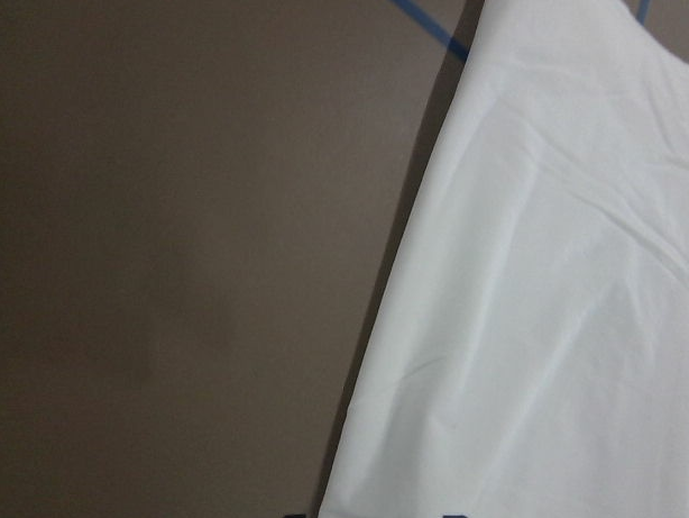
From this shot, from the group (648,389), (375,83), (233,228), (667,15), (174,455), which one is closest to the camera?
(174,455)

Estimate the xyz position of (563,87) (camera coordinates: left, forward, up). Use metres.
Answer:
(-0.151, 0.362, 0.118)

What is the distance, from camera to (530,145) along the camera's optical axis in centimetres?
34.0

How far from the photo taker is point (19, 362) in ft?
0.637

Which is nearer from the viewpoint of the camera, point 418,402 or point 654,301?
point 418,402

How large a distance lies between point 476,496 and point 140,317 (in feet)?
0.651

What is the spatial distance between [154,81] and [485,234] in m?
0.195

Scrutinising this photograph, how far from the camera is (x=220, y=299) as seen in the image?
23.3cm

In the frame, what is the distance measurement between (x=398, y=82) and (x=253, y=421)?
0.195m

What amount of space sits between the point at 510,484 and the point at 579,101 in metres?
0.259

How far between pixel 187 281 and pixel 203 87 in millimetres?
89

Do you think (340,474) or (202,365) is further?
(340,474)

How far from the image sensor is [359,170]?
10.81 inches

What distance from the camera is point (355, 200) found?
27.2 centimetres

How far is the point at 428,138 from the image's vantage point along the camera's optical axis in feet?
0.980

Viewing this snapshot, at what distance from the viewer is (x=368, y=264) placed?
27.2 centimetres

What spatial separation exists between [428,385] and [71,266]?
176mm

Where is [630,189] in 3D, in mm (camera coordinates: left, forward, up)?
(-211, 388, 51)

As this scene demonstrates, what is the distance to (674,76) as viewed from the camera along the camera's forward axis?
43.3 cm

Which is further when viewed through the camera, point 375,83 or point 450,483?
point 375,83

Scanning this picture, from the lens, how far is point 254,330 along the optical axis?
239mm

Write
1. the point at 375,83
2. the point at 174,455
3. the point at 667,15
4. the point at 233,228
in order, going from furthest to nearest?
1. the point at 667,15
2. the point at 375,83
3. the point at 233,228
4. the point at 174,455

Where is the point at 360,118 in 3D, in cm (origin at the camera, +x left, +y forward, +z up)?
(-0.9, 27.8, 7.4)
